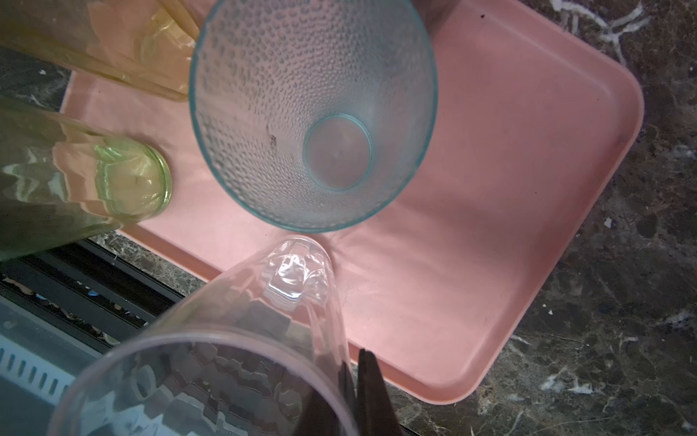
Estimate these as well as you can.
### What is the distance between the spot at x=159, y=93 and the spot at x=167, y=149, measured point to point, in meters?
About 0.044 m.

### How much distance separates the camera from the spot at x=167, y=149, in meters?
About 0.196 m.

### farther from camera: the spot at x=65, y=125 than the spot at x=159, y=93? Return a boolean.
False

